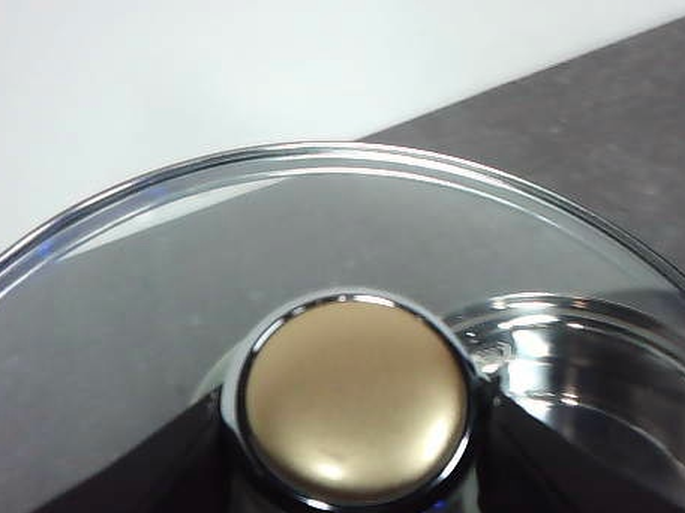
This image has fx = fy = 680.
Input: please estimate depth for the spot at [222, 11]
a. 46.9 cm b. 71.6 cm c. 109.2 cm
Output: b
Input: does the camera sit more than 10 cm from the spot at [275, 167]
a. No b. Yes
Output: b
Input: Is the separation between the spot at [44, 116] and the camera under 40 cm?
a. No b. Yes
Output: a
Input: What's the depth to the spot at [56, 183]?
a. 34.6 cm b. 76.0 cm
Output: b
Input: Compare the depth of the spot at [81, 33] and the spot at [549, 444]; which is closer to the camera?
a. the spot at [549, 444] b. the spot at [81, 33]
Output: a
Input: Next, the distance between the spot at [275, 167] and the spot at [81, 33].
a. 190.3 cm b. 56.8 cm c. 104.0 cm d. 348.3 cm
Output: b
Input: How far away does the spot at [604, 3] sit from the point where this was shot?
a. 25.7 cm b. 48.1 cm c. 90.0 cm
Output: c
